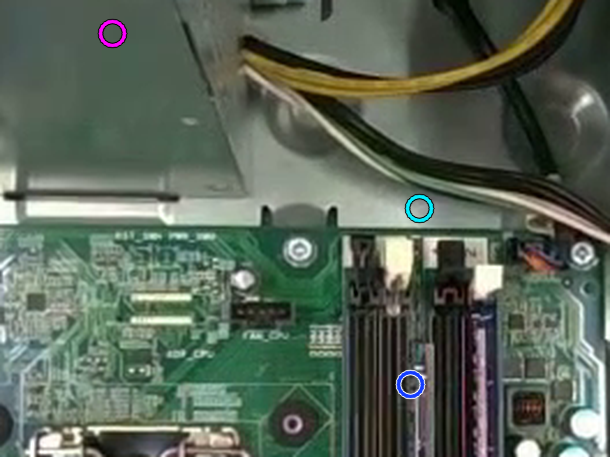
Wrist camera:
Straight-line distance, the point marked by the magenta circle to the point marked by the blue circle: one hundred twenty-seven millimetres.
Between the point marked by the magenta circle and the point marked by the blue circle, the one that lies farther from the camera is the point marked by the blue circle.
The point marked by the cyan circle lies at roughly two hundred forty millimetres from the camera.
